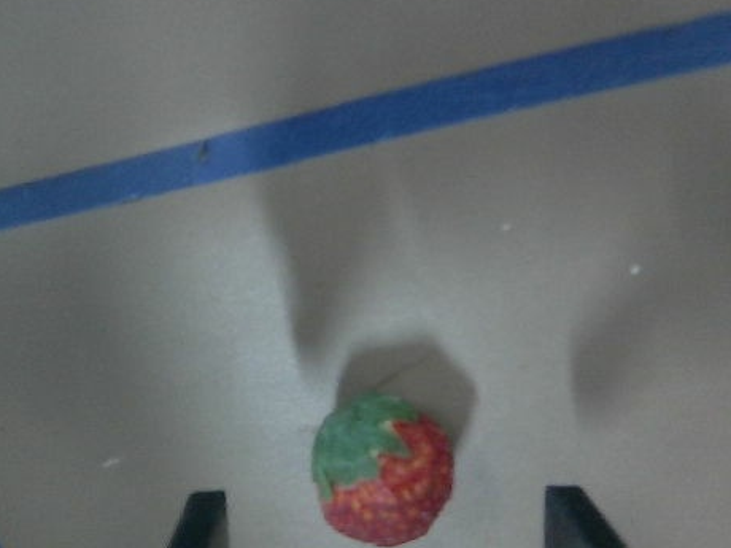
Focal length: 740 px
Q: the depth at pixel (x=140, y=8), in inches? Return JSON.
A: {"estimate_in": 6.2}
Q: Is pixel (x=48, y=378) more remote from the camera than pixel (x=719, y=196)? Return JSON.
A: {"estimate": true}
Q: How far from the camera would you say pixel (x=166, y=485) is, in inches? Return JSON.
A: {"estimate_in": 7.8}
Q: What's the camera's distance to pixel (x=628, y=167), in inches? Return JSON.
A: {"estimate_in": 6.1}
